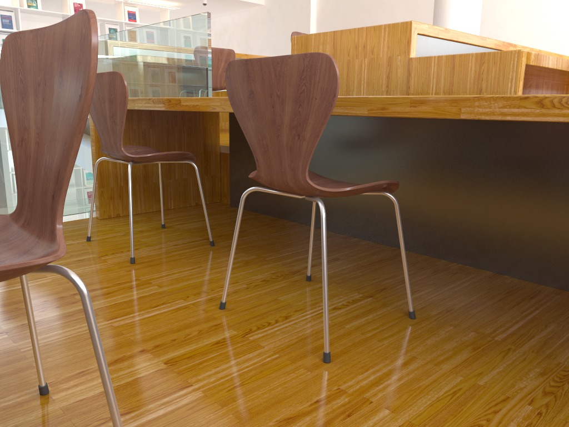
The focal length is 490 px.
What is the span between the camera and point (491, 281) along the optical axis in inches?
66.7

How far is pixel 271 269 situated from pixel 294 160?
2.30 ft

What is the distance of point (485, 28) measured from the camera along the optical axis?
6.11 meters

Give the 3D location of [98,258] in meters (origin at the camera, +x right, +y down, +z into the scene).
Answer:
(-0.71, 0.17, 1.89)

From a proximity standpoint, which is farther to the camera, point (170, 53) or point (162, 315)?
point (170, 53)

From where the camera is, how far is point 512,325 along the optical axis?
1352 millimetres

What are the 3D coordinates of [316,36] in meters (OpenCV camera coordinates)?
(0.17, -0.92, 2.55)

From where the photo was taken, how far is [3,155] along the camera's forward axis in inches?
86.3

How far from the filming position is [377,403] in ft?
3.24

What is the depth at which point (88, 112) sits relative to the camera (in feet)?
1.98

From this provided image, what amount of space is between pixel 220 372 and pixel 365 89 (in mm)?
1681

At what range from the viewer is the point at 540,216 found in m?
1.64

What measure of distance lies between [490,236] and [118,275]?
1325 millimetres

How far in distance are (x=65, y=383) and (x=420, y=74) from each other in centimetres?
180

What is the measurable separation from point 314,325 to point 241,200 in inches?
15.5

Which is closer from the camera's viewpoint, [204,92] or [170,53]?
[204,92]

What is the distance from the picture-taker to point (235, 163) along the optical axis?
9.23 feet

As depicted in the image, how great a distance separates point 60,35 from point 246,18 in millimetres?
9299

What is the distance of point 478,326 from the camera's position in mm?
1346

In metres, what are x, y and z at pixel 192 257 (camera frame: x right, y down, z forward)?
(-0.36, 0.17, 1.92)

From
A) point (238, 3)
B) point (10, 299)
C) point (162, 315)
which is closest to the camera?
point (162, 315)

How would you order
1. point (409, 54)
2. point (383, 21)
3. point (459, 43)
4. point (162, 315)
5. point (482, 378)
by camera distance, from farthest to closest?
point (383, 21), point (459, 43), point (409, 54), point (162, 315), point (482, 378)

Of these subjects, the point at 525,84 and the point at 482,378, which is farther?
the point at 525,84
